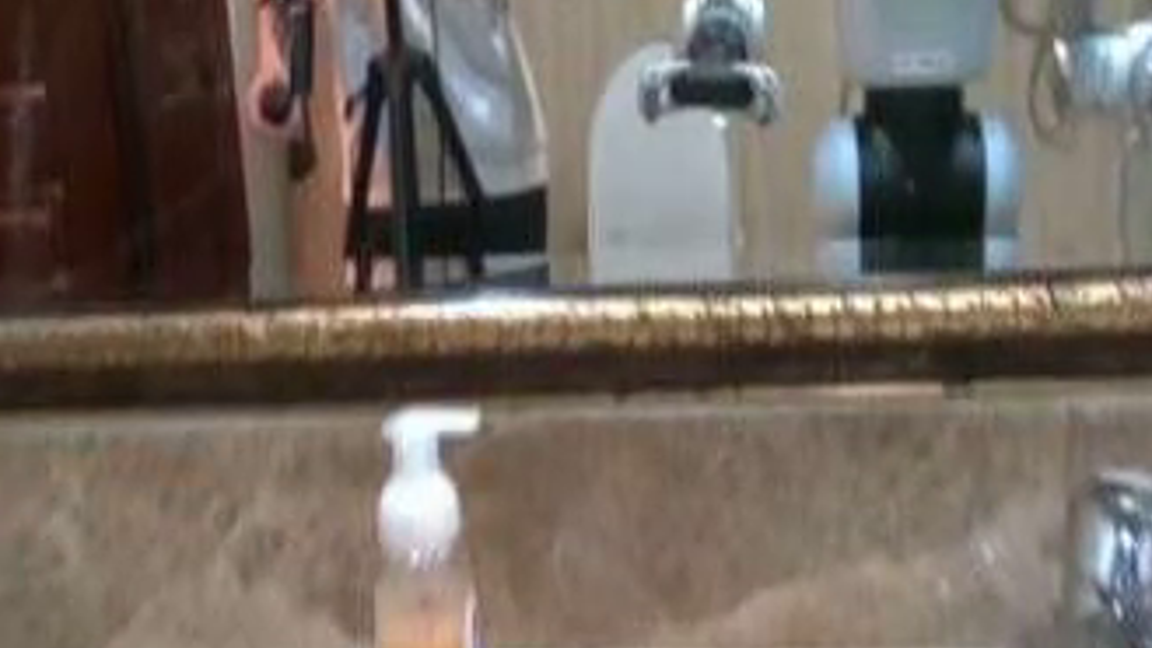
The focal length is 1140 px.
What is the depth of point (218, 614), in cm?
73.2
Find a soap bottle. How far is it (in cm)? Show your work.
Location: (421, 600)
Endpoints: (374, 618), (476, 614)
Size in the image = sqrt((476 - 374)^2 + (618 - 614)^2) = 102 px
Real size ≈ 5.2 cm
Distance = focal length * real size / size in the image = 1140 * 5.2 / 102 = 58.1 cm
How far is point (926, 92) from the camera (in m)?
0.882
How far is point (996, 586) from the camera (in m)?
0.693
